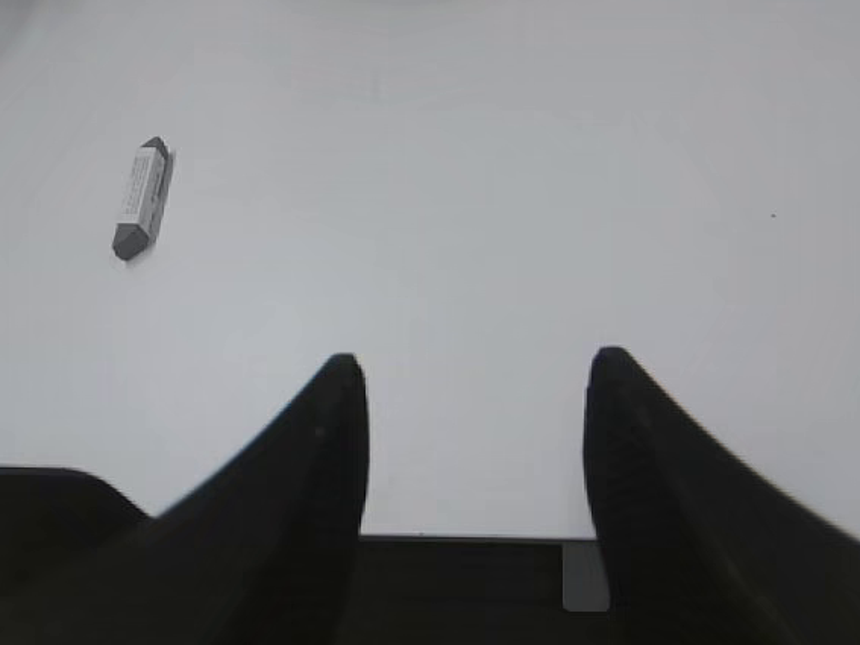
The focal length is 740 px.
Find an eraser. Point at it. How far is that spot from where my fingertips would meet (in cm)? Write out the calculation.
Where the fingertips would meet: at (481, 409), depth: about 12.1 cm
Eraser: at (146, 193), depth: about 36.3 cm
Ahead = object depth - fingertip depth = 36.3 - 12.1 = 24.2 cm
Right of the fingertips: about -16.5 cm
Down from the fingertips: about -5.4 cm
Distance = sqrt(ahead^2 + right^2 + down^2) = sqrt(24.2^2 + (-16.5)^2 + (-5.4)^2) = 29.8 cm
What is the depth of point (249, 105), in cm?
40.6
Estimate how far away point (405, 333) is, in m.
0.346
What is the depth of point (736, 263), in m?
0.368
